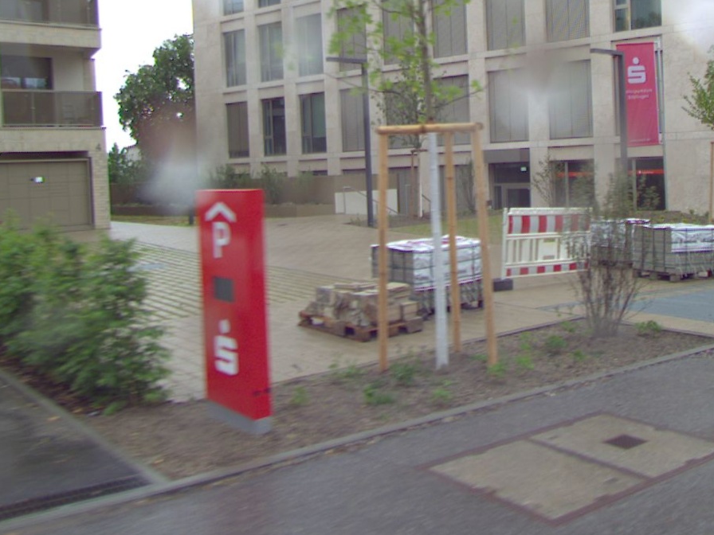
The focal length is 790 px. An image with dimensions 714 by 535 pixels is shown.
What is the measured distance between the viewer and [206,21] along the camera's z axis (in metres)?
42.9

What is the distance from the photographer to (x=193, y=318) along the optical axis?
951 cm

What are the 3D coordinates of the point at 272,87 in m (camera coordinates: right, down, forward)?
(-4.40, -9.01, 40.46)

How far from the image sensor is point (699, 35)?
26871mm

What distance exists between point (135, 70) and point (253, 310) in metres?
74.2

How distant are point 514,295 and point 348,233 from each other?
9751 mm

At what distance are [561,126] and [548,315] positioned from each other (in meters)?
23.6

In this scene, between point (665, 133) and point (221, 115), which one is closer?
point (665, 133)

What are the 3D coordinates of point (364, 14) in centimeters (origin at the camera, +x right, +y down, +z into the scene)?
(7, -224, 710)

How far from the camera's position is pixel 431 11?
628 cm

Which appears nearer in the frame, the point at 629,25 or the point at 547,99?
the point at 629,25

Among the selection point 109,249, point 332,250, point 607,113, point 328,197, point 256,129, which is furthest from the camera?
point 256,129

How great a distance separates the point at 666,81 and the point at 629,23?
8.44 feet

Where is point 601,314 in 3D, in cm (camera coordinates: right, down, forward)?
(234, 43, 758)

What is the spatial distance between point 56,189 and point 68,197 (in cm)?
39

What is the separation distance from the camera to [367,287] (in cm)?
827

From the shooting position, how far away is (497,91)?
32438 mm

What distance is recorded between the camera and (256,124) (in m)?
41.4

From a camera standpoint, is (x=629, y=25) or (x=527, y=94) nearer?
(x=629, y=25)

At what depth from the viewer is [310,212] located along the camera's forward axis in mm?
26376

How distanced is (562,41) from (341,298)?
2498 cm

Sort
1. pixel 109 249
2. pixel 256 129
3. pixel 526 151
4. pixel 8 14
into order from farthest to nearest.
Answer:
pixel 256 129, pixel 526 151, pixel 8 14, pixel 109 249

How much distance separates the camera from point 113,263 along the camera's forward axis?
5.78 meters
